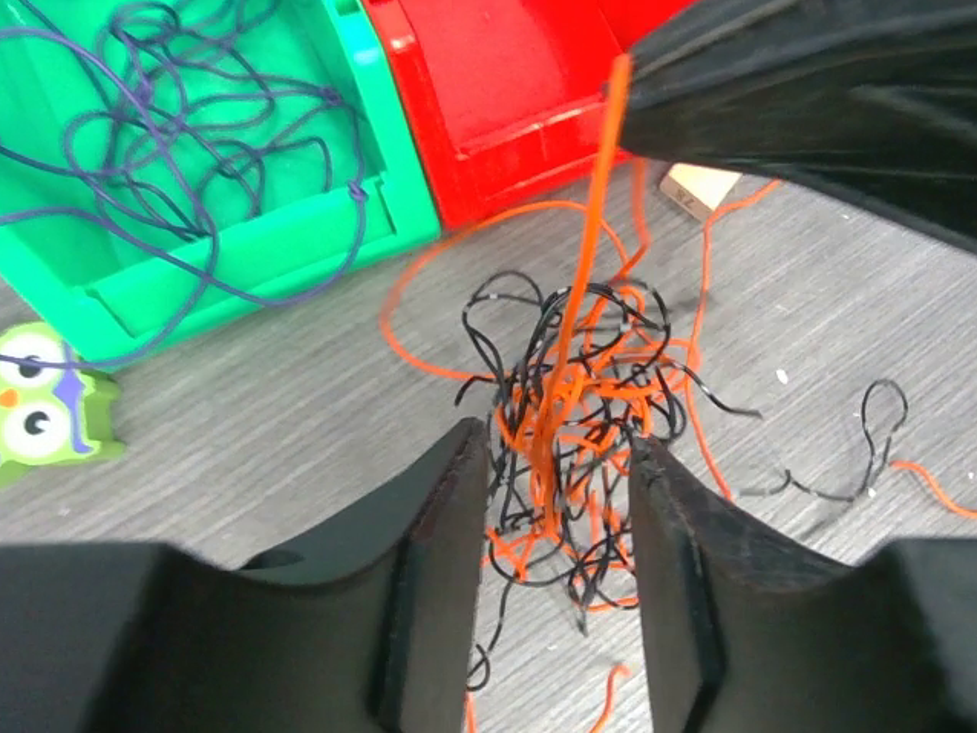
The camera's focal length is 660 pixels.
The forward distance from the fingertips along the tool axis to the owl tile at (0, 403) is 46 millimetres.
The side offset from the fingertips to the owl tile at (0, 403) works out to 181 millimetres left.
